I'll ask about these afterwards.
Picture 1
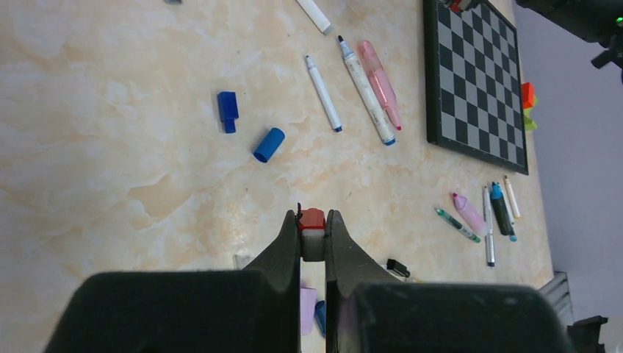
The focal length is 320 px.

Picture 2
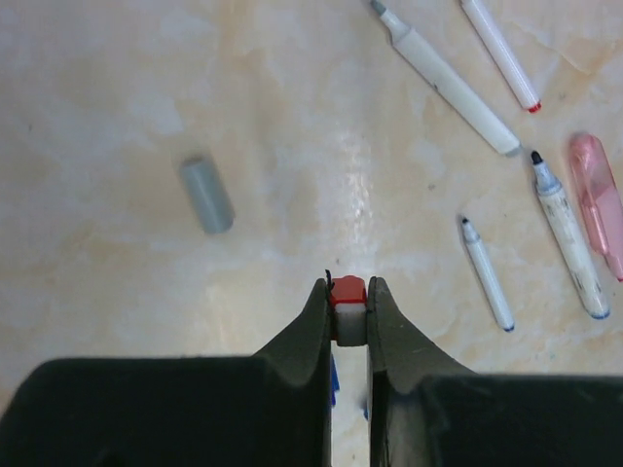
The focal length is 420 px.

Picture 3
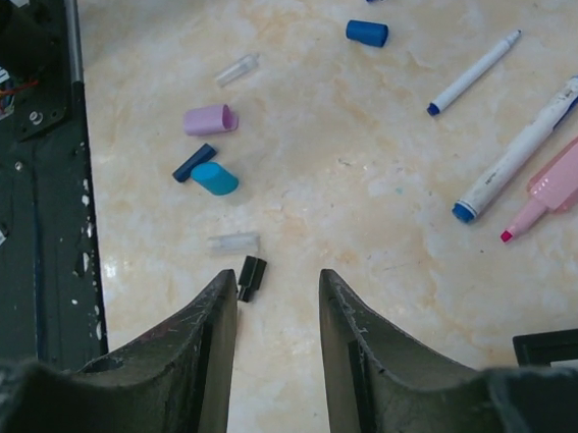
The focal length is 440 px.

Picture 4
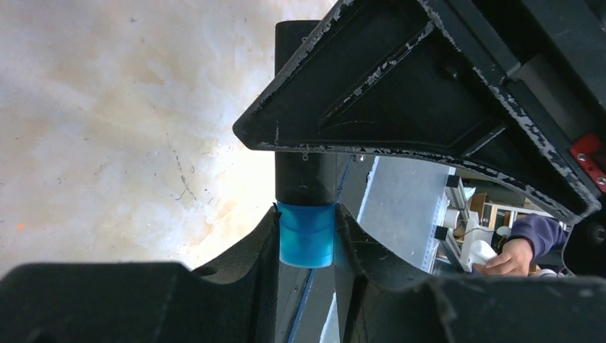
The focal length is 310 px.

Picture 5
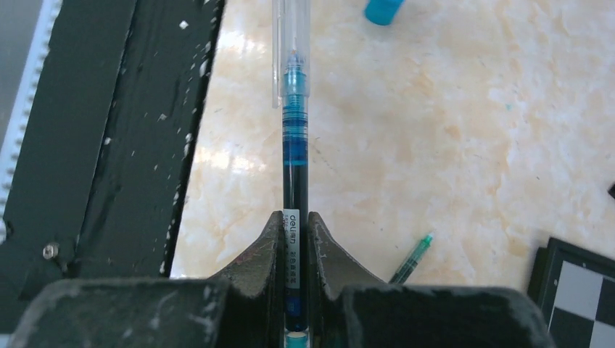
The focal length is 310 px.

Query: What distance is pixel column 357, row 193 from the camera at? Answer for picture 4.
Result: 13.6 inches
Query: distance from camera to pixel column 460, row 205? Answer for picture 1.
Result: 18.4 inches
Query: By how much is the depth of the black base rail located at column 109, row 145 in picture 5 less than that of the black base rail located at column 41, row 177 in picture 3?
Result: 8.1 inches
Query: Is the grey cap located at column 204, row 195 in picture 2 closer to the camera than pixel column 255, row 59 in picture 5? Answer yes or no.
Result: yes
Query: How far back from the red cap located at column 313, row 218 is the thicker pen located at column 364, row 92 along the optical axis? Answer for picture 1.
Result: 9.3 inches
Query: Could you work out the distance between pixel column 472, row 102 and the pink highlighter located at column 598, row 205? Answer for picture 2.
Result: 4.6 inches
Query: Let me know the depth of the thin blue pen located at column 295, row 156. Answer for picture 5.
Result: 4.5 inches
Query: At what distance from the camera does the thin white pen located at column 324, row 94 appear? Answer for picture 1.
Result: 13.1 inches
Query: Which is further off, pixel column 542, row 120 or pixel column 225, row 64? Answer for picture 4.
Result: pixel column 225, row 64
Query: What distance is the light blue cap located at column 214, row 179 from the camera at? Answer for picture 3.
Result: 13.3 inches
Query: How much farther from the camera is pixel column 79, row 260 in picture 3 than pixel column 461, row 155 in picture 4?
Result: 11.5 inches
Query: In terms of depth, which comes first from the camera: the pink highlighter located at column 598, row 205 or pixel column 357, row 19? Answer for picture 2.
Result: pixel column 357, row 19
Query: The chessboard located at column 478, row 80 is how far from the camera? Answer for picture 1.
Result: 20.7 inches
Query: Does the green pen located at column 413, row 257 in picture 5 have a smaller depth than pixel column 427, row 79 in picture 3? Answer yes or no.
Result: yes
